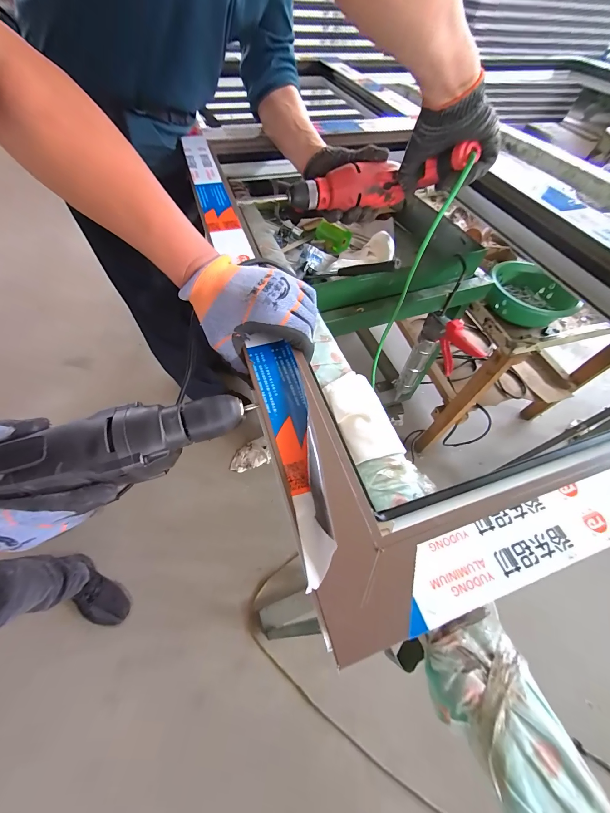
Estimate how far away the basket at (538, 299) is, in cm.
77.4
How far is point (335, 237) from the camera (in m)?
0.765
